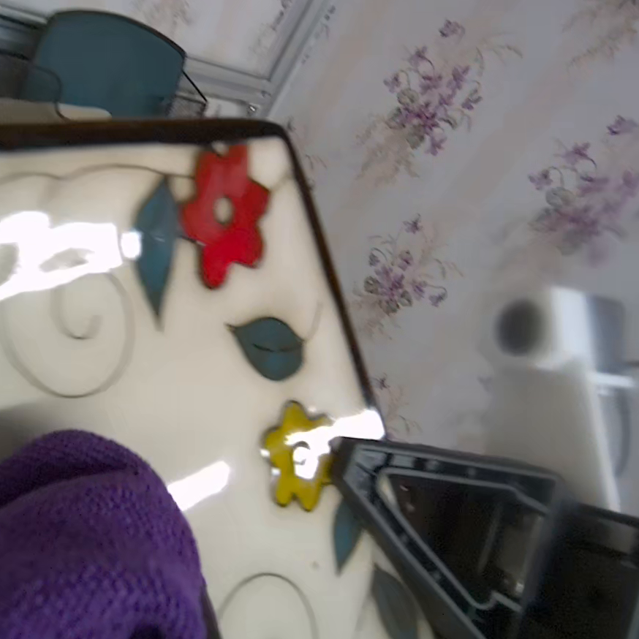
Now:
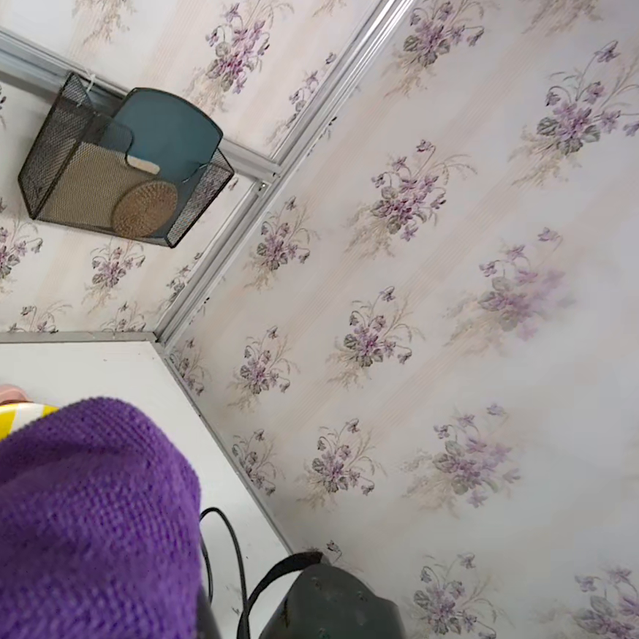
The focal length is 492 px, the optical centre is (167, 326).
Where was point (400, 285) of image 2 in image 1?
[428, 211]
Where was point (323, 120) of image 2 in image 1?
[318, 13]
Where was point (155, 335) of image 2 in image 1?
hidden
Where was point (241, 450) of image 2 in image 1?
hidden
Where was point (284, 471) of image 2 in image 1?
hidden
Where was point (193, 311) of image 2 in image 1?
hidden
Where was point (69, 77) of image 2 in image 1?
out of view
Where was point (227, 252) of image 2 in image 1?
hidden
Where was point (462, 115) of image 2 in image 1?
out of view
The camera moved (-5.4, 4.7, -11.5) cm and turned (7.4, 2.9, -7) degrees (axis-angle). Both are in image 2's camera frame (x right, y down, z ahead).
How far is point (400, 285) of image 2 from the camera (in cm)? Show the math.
Same point in image 1: (428, 211)
Lens distortion: small, but non-square pixels can throw off triangulation
Depth by eye ≈ 79.3 cm
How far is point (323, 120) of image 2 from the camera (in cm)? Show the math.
Same point in image 1: (318, 13)
Lens distortion: small, but non-square pixels can throw off triangulation
Depth by eye ≈ 86.1 cm
